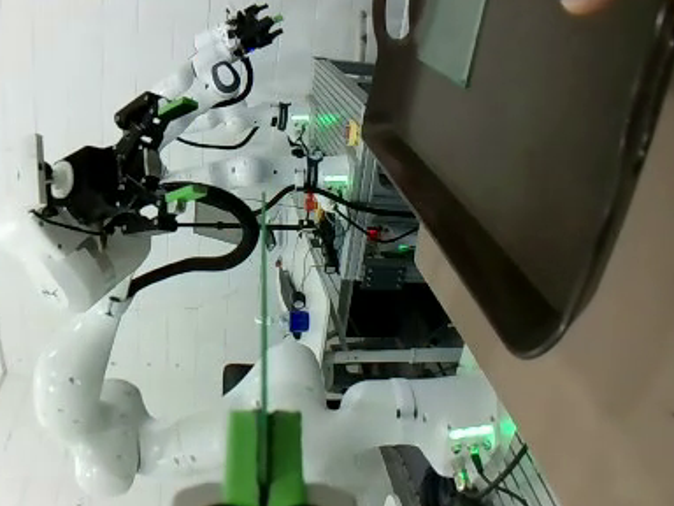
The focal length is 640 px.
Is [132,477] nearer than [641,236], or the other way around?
[641,236]

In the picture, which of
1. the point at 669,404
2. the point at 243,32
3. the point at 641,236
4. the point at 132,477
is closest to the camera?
the point at 669,404

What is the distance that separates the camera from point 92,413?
2.931ft

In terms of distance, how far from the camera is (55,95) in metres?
2.731

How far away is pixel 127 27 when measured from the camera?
2.657 m

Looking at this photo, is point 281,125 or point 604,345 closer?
point 604,345

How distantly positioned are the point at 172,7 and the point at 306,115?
84.4 cm

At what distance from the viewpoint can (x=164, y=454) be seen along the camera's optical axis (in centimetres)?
98.3

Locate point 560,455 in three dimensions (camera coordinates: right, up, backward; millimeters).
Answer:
(239, -207, -608)

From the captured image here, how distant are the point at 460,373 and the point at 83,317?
66.0 centimetres

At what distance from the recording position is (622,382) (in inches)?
20.60

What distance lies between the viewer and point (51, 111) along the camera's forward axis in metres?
2.765

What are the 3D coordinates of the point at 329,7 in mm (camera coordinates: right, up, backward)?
(-15, 1159, -2834)

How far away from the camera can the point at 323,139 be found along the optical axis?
2.340 m

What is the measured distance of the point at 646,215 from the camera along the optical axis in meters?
0.500

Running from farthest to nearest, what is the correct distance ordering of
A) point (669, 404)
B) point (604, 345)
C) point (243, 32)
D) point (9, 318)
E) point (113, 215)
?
point (9, 318), point (243, 32), point (113, 215), point (604, 345), point (669, 404)

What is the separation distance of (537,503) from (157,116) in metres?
0.754

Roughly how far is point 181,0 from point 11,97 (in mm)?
950

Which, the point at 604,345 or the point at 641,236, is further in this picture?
the point at 604,345

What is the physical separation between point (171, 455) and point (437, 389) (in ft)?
1.497

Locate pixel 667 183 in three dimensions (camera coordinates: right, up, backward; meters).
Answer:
(0.277, 0.059, -0.474)

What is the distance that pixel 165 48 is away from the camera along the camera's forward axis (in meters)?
2.744

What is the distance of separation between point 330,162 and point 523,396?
55.18 inches
